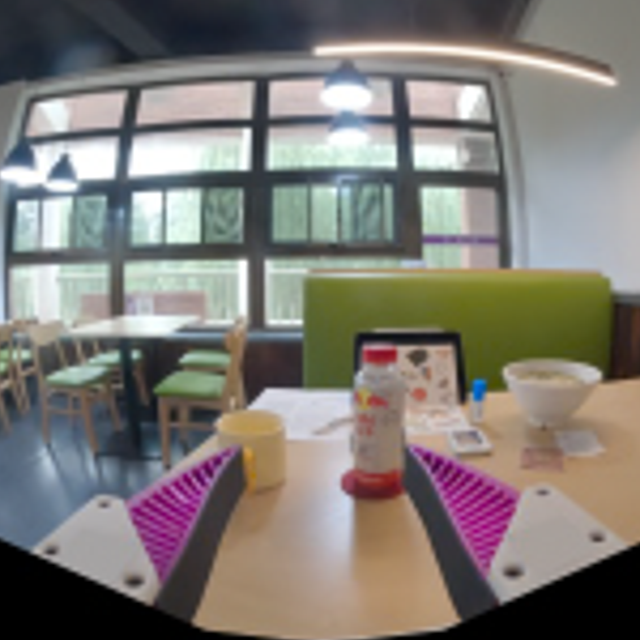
Checking the wooden table seen at column 326, row 556 against the green booth seat seen at column 467, row 313, the farther from the camera turns out to be the green booth seat.
The vector from the wooden table seen at column 326, row 556 to the green booth seat seen at column 467, row 313 has a length of 1.13 meters.
The z-distance from the camera to the point at column 283, row 181 is 3.01 meters.
From where the picture was taken, the small bottle seen at column 377, row 433 is about 0.41 meters away.
The camera sees the white bowl seen at column 552, row 386 at a depth of 0.50 meters.
Comparing the point at column 164, row 181 and the cream paper cup seen at column 253, row 445, the more distant object is the point at column 164, row 181.
